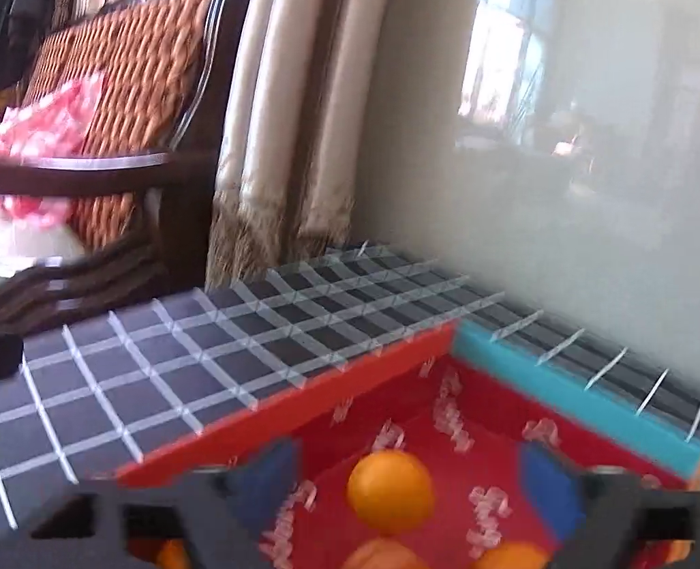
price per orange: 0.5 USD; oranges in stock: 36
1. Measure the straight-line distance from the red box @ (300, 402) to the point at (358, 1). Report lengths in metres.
Around 0.487 meters, point to point.
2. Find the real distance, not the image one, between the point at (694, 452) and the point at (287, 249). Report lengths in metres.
Roughly 0.510 meters.
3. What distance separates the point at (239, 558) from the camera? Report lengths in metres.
0.062 meters or so.
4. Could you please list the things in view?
Orange fruit, box, gripper, checked surface, chair, pink cloth, curtains, wall
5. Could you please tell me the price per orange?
0.5 USD
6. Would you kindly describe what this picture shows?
A gripper with blue-tipped fingers reaches over a red-lined box holding round orange fruit, on a dark checked surface near a wooden chair with a woven back and beige curtains.
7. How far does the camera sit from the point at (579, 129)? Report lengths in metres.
About 0.464 meters from the camera.
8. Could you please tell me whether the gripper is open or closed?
The gripper is open.
